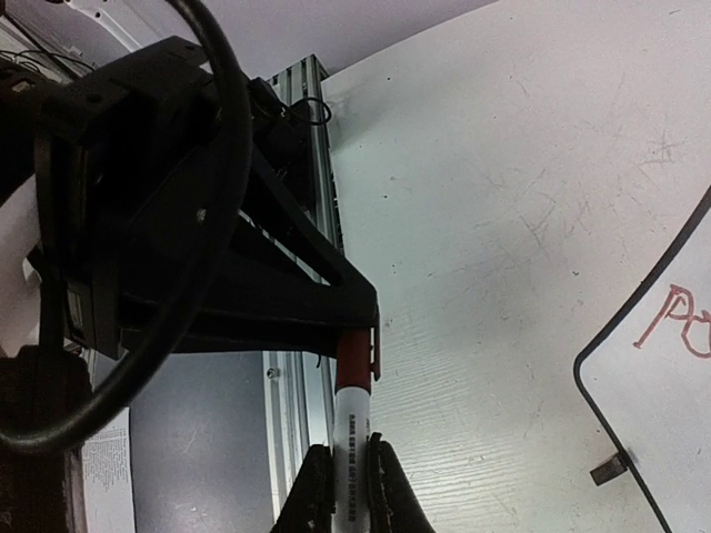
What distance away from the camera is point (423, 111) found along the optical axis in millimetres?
422

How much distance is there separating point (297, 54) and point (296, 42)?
0.078ft

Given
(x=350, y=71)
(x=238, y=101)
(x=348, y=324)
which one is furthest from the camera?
(x=350, y=71)

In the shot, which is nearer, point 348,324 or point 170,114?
point 170,114

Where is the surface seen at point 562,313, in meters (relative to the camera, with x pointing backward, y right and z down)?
(-0.269, 0.174, 0.038)

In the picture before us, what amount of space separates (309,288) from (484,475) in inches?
9.43

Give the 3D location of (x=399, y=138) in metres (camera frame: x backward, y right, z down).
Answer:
(-0.424, 0.064, -0.148)

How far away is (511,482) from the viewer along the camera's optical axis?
23.8 cm

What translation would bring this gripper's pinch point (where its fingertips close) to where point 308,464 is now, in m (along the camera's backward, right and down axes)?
(0.017, -0.010, -0.007)

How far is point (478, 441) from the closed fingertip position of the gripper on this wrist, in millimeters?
217

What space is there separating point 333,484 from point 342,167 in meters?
0.409

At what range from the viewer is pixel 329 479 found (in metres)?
0.079

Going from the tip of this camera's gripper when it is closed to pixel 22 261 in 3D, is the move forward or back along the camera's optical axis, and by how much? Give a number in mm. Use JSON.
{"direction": "back", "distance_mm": 19}

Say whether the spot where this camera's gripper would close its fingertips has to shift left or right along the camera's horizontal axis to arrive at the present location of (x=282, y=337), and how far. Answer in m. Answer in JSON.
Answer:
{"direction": "left", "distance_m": 0.022}

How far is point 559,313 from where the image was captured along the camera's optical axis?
0.884 ft

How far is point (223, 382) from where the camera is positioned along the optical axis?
16.03 inches

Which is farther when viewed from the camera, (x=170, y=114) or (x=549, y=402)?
(x=549, y=402)

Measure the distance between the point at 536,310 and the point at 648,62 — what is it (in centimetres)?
32.3

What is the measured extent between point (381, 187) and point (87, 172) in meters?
0.359

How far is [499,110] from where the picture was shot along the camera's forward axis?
36.9 cm

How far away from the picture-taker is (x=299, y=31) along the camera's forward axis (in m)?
0.500

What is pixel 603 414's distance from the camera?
203 millimetres

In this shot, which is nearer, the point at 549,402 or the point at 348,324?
the point at 348,324

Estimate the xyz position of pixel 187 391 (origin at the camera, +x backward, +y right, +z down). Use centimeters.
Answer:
(-43.4, -19.8, 15.8)

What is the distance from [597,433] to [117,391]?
0.976 ft

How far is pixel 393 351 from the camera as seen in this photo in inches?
13.05

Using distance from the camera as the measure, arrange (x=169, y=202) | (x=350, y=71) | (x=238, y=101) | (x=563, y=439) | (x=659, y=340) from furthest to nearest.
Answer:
(x=350, y=71) > (x=563, y=439) > (x=659, y=340) > (x=169, y=202) > (x=238, y=101)
